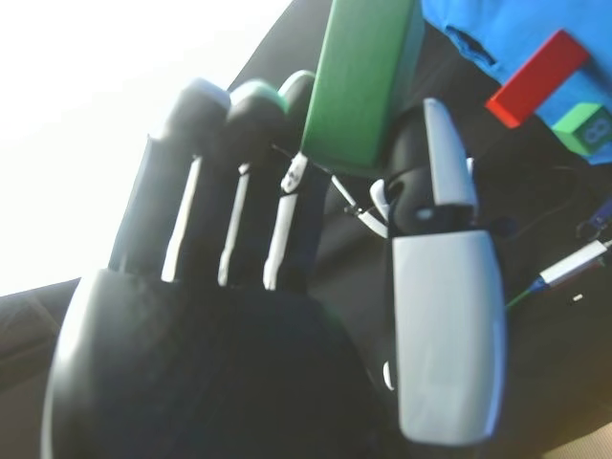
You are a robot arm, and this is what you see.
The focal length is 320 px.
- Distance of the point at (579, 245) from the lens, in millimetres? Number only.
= 450
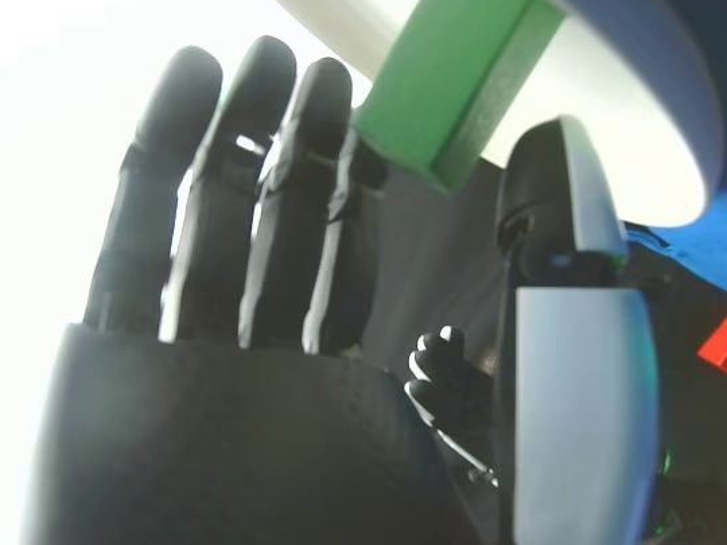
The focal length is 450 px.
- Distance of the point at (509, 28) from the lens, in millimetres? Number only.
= 119
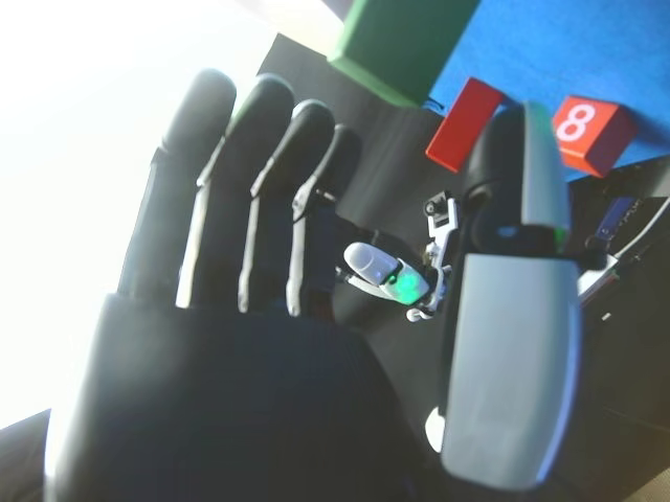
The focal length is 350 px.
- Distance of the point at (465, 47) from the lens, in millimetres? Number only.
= 237
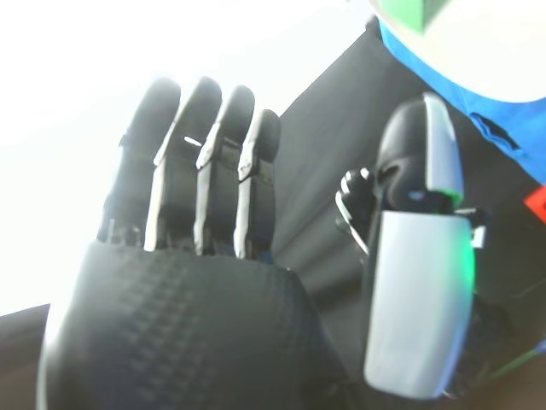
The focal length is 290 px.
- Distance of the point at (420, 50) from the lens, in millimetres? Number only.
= 279
